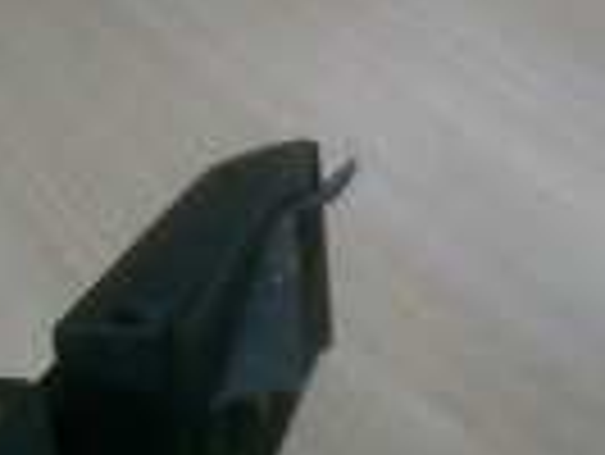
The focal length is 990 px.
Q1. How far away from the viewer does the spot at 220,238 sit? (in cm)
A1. 7.8

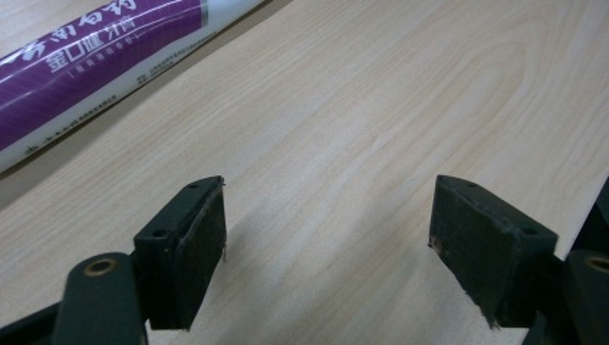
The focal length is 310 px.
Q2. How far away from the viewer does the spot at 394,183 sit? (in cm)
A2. 12.6

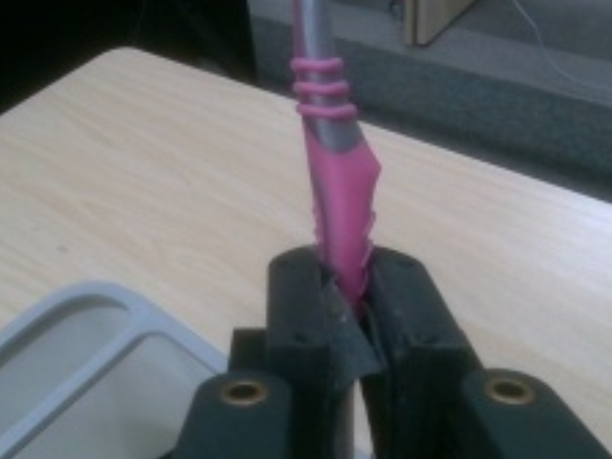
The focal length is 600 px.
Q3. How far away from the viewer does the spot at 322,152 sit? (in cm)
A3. 9.3

